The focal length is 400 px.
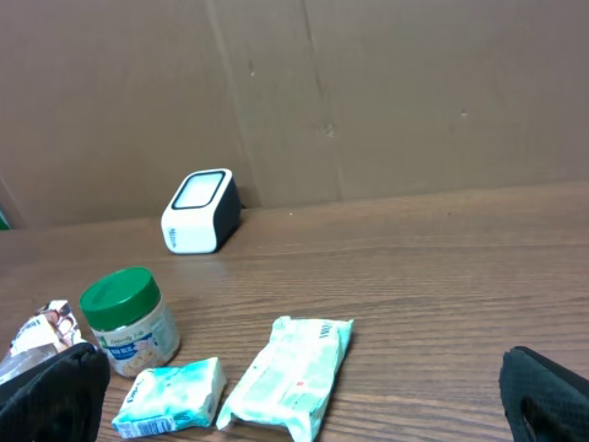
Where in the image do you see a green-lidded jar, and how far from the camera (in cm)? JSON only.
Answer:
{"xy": [128, 322], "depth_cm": 35.5}

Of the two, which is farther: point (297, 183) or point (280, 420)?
point (297, 183)

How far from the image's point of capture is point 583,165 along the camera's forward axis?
0.519m

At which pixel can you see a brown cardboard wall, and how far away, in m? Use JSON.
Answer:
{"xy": [414, 86], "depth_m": 0.541}

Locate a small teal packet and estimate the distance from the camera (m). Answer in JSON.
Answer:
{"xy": [171, 395], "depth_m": 0.309}

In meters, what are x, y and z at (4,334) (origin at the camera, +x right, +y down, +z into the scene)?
(-0.365, 0.143, 0.514)

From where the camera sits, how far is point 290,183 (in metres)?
0.671

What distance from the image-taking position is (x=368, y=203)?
621 mm

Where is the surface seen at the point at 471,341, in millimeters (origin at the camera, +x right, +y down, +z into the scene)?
(148, 101, 325)

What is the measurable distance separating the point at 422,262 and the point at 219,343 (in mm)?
236

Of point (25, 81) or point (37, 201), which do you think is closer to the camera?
point (25, 81)

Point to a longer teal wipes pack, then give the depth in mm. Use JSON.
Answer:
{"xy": [292, 371], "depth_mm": 314}

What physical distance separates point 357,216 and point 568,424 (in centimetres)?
51.8

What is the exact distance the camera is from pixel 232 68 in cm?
61.0

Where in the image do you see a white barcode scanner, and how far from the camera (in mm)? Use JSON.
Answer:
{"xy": [199, 213], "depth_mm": 573}

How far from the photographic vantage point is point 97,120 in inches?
29.17

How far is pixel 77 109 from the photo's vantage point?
29.29 inches

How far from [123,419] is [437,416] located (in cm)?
23.2

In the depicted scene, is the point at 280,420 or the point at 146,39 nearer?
the point at 280,420

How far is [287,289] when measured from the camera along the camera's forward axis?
1.505ft

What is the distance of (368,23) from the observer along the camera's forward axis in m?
0.523

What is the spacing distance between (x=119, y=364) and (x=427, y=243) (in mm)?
353
